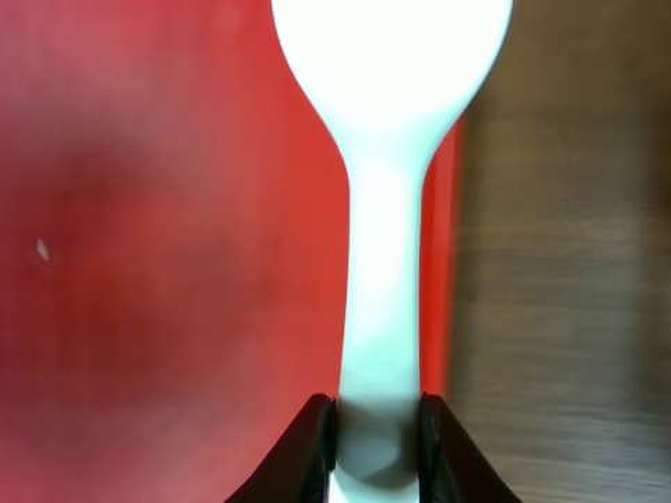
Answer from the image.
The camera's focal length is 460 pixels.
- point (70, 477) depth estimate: 210 millimetres
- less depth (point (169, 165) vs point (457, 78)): point (457, 78)
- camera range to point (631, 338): 168 millimetres
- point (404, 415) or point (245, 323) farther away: point (245, 323)
